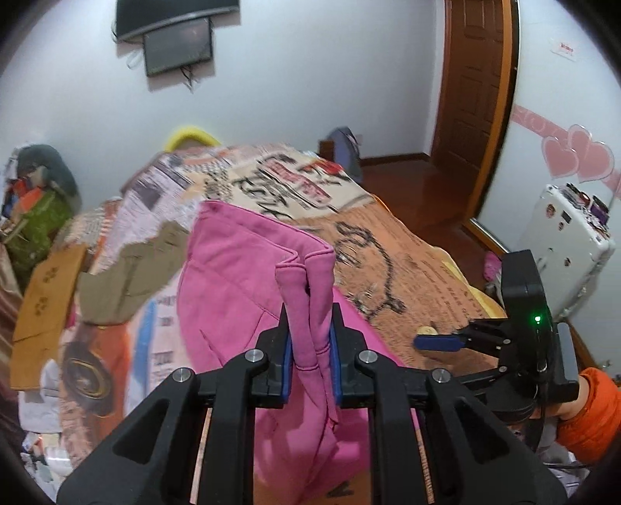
Operator: At which pixel can you see the quilt, and how far away, in cm?
Robot: x=408, y=264, 37.8 cm
